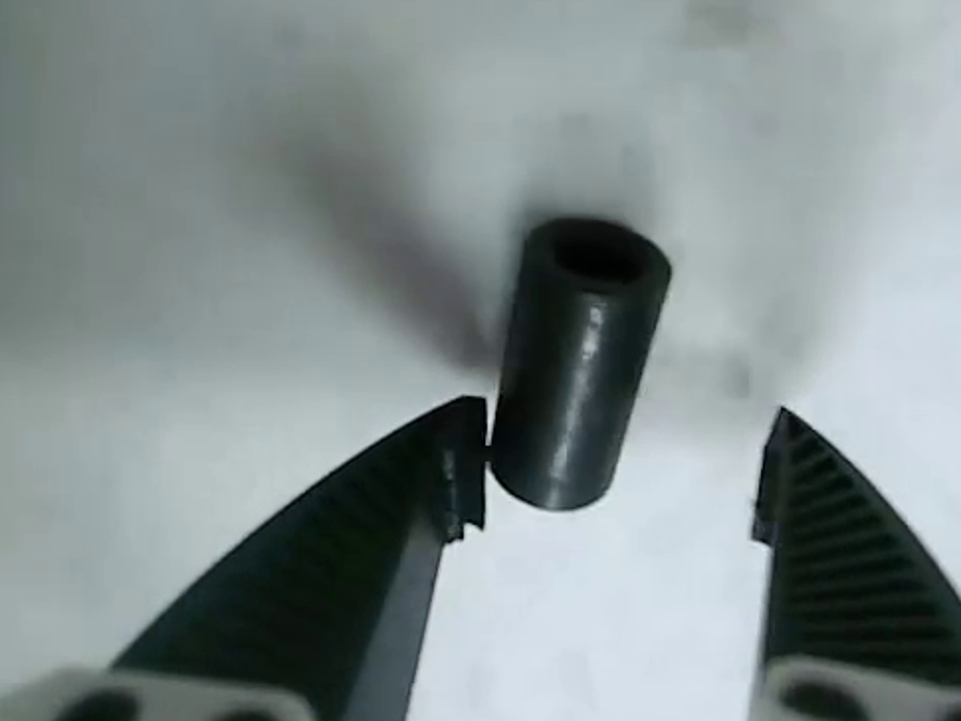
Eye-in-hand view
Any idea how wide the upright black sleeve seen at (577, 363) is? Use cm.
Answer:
approx. 2.1 centimeters
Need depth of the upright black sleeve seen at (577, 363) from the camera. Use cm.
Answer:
approx. 13.0 centimeters
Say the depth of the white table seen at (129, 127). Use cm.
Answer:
approx. 12.9 centimeters
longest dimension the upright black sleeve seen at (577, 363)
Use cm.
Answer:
approx. 4.6 centimeters
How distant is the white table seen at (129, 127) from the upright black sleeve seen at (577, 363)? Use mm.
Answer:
approx. 73 millimeters
